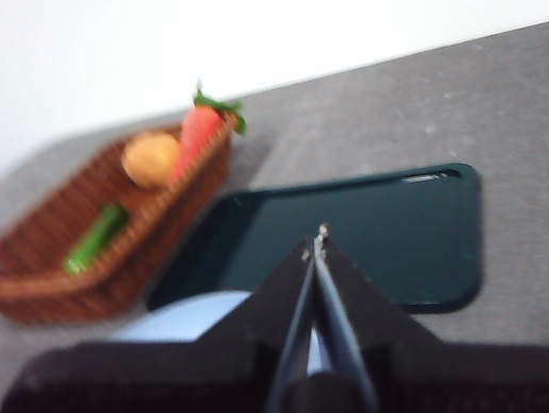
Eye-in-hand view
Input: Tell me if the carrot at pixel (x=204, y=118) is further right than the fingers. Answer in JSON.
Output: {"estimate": false}
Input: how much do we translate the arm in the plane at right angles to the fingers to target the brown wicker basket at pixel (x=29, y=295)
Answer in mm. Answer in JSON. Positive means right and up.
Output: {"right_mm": -214, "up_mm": -155}
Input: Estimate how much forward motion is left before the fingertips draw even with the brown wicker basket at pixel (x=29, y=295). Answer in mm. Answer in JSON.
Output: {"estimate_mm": 184}
